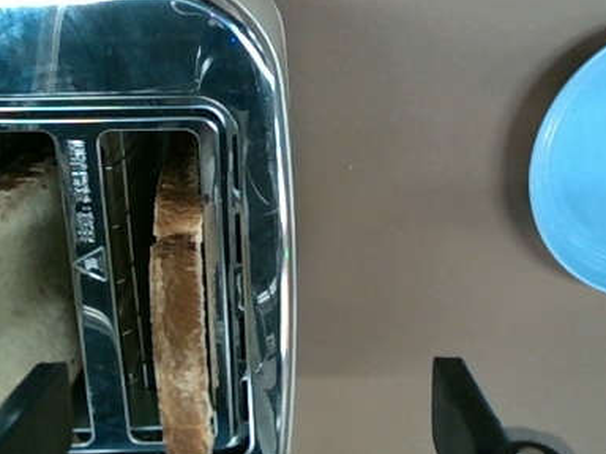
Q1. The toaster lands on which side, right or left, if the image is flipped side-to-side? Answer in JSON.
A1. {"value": "right"}

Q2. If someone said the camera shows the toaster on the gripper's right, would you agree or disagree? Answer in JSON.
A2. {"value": "disagree"}

